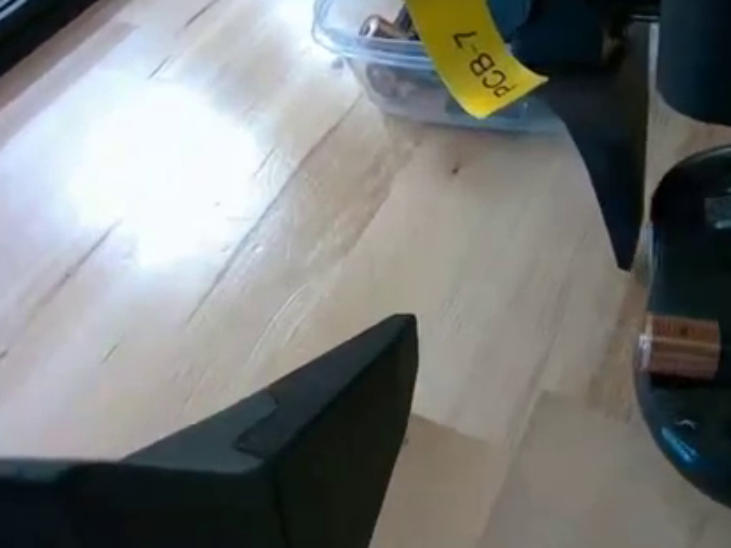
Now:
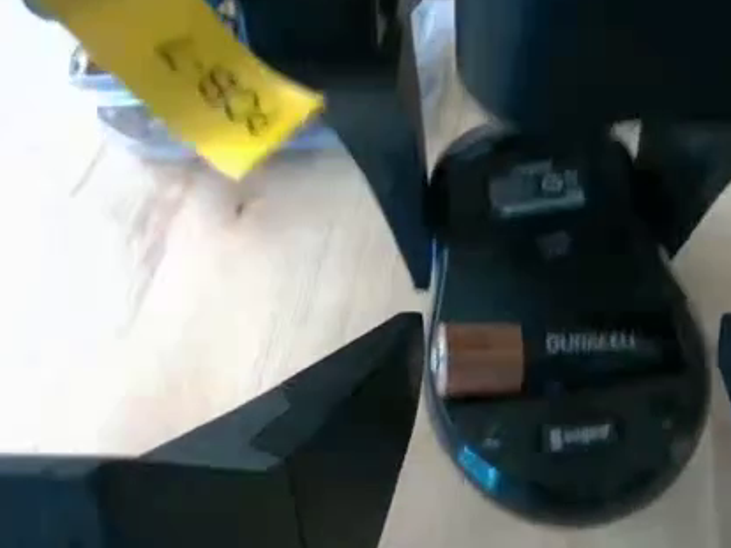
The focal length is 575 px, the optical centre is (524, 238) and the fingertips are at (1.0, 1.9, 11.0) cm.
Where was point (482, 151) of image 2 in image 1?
[703, 170]
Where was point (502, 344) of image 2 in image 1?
[700, 337]
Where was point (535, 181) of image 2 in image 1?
out of view
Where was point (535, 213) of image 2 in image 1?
out of view
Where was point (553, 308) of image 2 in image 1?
out of view
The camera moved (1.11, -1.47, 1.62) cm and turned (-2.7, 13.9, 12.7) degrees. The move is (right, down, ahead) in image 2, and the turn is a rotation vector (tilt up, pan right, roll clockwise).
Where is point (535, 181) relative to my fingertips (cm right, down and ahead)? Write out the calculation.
In image 1: out of view, so can't triangulate
Depth ≈ 14.3 cm
Right of the camera = (x - centre x) * depth / focal length = (535 - 524) * 14.3 / 575 = 0.3 cm
Down from the camera = (y - centre y) * depth / focal length = (181 - 238) * 14.3 / 575 = -1.4 cm
Offset = (right, down, depth) - fingertips = (0.3, -1.4, 14.3) - (1.0, 1.9, 11.0) = (-0.7, -3.3, 3.3) cm
Is that point where the fingertips would close? no
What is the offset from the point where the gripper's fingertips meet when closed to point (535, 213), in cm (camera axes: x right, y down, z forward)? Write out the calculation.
In image 1: out of view, so can't triangulate
Depth ≈ 13.9 cm
Right of the camera = (x - centre x) * depth / focal length = (535 - 524) * 13.9 / 575 = 0.3 cm
Down from the camera = (y - centre y) * depth / focal length = (213 - 238) * 13.9 / 575 = -0.6 cm
Offset = (right, down, depth) - fingertips = (0.3, -0.6, 13.9) - (1.0, 1.9, 11.0) = (-0.7, -2.5, 2.9) cm
Is that point where the fingertips would close? no
